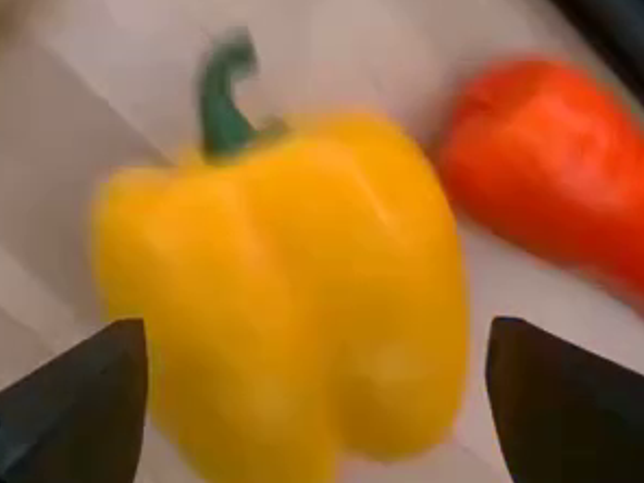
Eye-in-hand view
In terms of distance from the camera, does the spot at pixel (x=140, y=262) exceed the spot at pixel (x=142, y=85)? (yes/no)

No.

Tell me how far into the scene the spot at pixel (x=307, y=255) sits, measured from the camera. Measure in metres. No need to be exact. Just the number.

0.12

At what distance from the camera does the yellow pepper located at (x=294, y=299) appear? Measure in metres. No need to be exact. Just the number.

0.13

